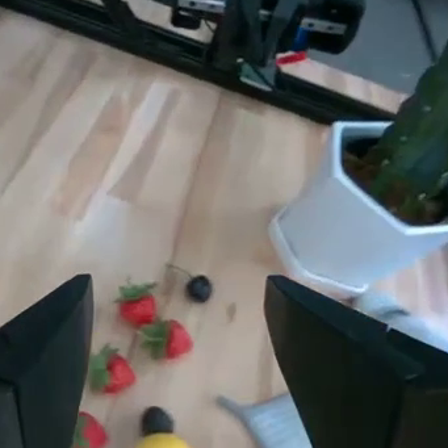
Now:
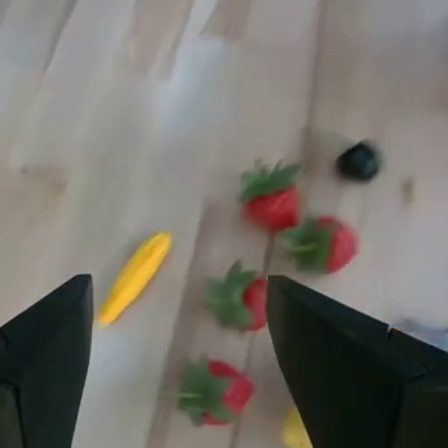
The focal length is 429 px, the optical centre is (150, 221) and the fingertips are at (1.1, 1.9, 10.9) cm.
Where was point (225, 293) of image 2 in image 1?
[96, 361]
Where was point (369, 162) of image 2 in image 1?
[204, 289]
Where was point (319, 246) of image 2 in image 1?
[163, 338]
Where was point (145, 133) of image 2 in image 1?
[58, 254]
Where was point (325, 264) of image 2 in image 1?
[165, 351]
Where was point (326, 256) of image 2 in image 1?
[166, 344]
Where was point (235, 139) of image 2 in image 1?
[120, 265]
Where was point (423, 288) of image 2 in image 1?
[234, 378]
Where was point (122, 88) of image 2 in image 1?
[48, 222]
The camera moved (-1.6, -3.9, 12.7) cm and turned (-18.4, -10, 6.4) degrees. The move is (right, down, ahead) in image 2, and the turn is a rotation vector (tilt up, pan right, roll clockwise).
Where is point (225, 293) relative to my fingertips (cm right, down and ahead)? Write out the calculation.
Same point in image 1: (96, 361)
Lens distortion: small
With the camera's turn undone = (96, 361) rotated by (18.4, 10, -6.4) degrees = (180, 219)
Disparity in y = 219 - 293 = -74 px
Pixels from centre = 219 - 221 = -2 px
Depth = (focal length × move down - pixels from centre × move ahead) / disparity = (429 × (-3.9) - (-2) × 12.7) / (-74) = (-1673.1 - (-25.4)) / (-74) = -1647.7 / (-74) = 22.3 cm
Right of the camera = (x - centre x) × depth / focal length = (225 - 150) × 22.3 / 429 = 3.9 cm
Down from the camera = (y - centre y) × depth / focal length = (293 - 221) × 22.3 / 429 = 3.7 cm
Offset = (right, down, depth) - fingertips = (3.9, 3.7, 22.3) - (1.1, 1.9, 10.9) = (2.8, 1.8, 11.4) cm
Between the fingers? no
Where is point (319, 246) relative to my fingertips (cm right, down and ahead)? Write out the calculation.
Same point in image 1: (163, 338)
Lens distortion: small
With the camera's turn undone = (163, 338) rotated by (18.4, 10, -6.4) degrees = (243, 192)
Disparity in x = 243 - 319 = -76 px
Pixels from centre = 243 - 150 = 93 px
Depth = (focal length × move right - pixels from centre × move ahead) / disparity = (429 × (-1.6) - 93 × 12.7) / (-76) = (-686.4 - 1181.1) / (-76) = -1867.5 / (-76) = 24.6 cm
Right of the camera = (x - centre x) × depth / focal length = (319 - 150) × 24.6 / 429 = 9.7 cm
Down from the camera = (y - centre y) × depth / focal length = (246 - 221) × 24.6 / 429 = 1.4 cm
Offset = (right, down, depth) - fingertips = (9.7, 1.4, 24.6) - (1.1, 1.9, 10.9) = (8.6, -0.5, 13.7) cm
Between the fingers? no
